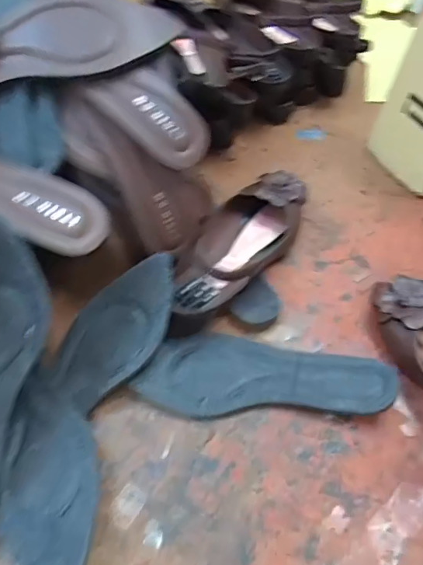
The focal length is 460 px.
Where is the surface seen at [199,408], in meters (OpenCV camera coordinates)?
(-0.009, 0.107, 0.412)

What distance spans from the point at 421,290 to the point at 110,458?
327 mm

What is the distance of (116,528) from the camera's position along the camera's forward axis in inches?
14.40

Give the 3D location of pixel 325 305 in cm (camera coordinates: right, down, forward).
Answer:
(12.1, 2.3, 48.6)

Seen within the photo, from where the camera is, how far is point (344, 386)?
41.6 cm

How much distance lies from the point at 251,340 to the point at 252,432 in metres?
0.09

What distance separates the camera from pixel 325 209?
0.57 m

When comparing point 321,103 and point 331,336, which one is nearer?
point 331,336

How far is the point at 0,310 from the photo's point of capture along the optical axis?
14.36 inches

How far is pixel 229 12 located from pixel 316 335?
492 mm

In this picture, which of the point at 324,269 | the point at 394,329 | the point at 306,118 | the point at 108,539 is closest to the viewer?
the point at 108,539

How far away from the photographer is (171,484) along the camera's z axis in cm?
38.8

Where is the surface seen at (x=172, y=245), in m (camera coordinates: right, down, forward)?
(-0.035, -0.035, 0.426)

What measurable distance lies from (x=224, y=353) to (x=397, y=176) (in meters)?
0.36

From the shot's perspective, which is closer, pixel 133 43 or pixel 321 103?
pixel 133 43

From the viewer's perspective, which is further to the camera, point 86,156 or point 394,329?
point 394,329

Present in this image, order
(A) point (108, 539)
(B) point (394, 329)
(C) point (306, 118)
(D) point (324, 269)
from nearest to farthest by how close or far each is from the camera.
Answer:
(A) point (108, 539), (B) point (394, 329), (D) point (324, 269), (C) point (306, 118)

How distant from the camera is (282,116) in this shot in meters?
0.69

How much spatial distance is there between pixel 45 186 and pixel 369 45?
22.64 inches

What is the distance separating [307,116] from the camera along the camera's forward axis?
694 mm

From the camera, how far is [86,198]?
36.9cm

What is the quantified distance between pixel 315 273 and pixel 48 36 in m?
0.34

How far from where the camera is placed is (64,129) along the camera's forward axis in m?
0.37
